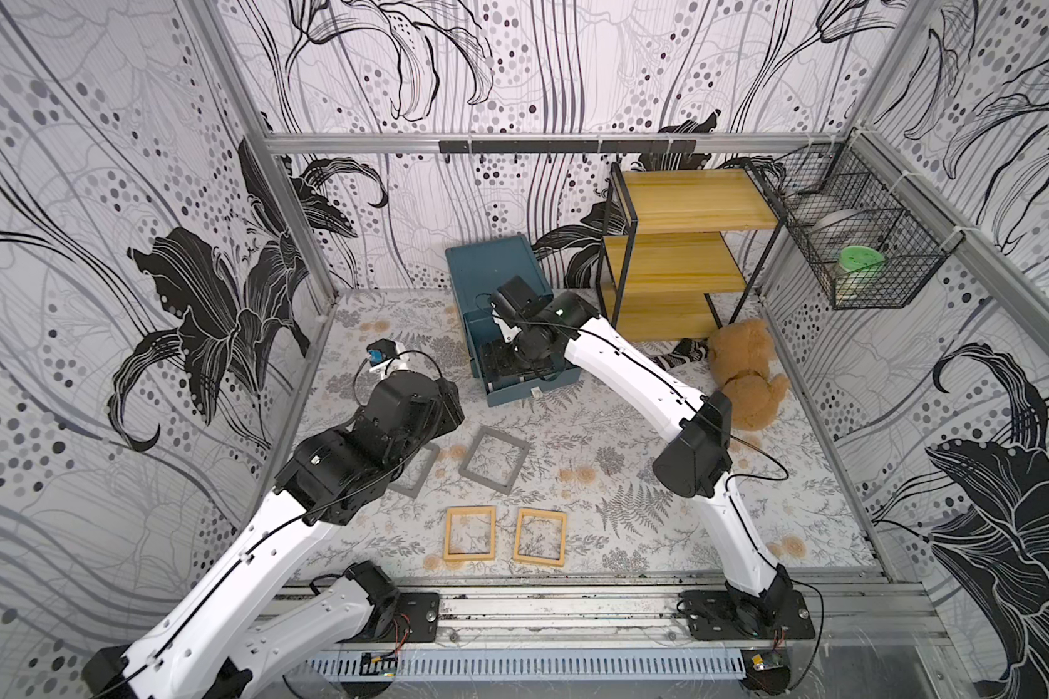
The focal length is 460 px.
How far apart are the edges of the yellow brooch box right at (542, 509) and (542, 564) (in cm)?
9.1
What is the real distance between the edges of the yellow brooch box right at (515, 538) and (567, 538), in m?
0.093
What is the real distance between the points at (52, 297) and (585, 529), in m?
0.837
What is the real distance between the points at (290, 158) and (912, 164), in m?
1.191
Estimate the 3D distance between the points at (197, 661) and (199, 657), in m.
0.003
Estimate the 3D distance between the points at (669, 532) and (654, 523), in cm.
3.0
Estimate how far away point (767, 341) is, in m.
0.967
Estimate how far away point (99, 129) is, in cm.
58.9
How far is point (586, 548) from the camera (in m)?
0.822
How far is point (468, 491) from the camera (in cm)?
89.2
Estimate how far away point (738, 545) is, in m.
0.615
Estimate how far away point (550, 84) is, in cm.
87.1
